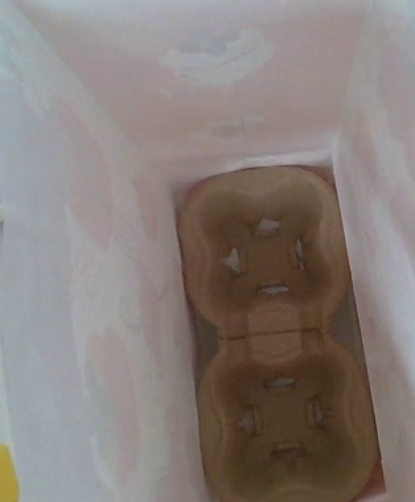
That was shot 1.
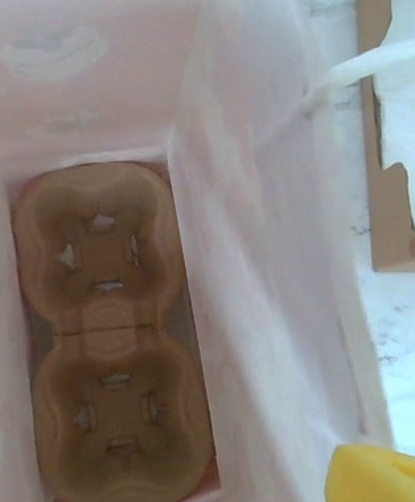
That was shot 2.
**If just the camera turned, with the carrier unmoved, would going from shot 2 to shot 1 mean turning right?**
no

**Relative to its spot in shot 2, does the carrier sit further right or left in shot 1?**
right

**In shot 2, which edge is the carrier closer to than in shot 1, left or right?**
left

